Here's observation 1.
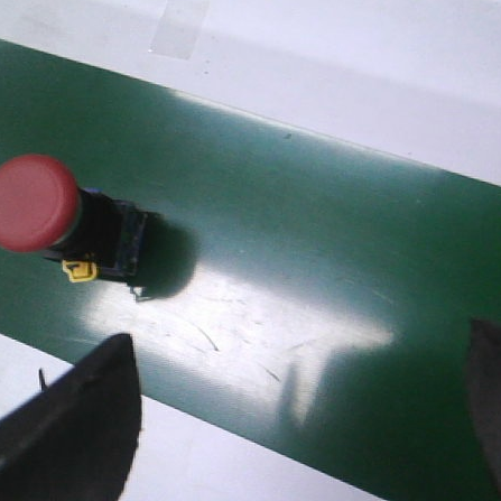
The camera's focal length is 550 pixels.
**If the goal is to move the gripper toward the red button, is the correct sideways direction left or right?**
left

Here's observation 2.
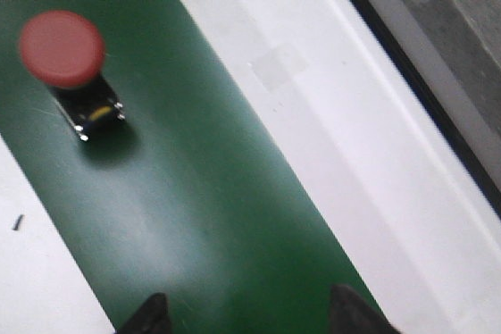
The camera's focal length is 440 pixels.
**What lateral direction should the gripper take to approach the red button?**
left

